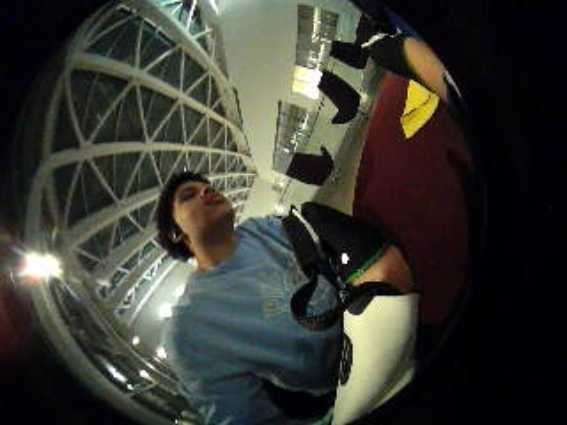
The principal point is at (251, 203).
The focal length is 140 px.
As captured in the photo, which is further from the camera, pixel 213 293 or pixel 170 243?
pixel 170 243

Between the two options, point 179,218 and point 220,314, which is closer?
point 220,314

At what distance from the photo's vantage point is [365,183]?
33.3 cm

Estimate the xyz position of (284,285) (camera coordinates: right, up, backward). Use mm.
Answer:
(71, -179, -263)

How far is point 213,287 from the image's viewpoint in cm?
27.5

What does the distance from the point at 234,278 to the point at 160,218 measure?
270 mm

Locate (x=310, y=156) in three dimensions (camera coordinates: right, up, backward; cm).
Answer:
(92.5, 72.1, -197.1)

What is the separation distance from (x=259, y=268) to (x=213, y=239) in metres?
0.134

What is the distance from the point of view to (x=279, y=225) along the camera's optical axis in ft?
1.322

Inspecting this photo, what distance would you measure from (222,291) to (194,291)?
73 millimetres

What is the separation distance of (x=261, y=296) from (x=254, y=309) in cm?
3.0

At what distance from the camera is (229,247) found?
1.164 feet

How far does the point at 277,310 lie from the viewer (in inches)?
8.22

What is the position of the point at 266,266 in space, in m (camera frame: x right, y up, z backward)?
(0.037, -0.155, -0.314)

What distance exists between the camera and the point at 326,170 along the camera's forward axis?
209.0cm

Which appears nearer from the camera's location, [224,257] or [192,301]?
[192,301]

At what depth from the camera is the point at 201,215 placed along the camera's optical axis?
322 millimetres

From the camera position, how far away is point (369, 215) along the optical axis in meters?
0.285

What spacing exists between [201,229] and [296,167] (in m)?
2.001

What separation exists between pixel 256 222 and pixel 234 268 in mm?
169

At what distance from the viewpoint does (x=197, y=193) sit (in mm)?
340
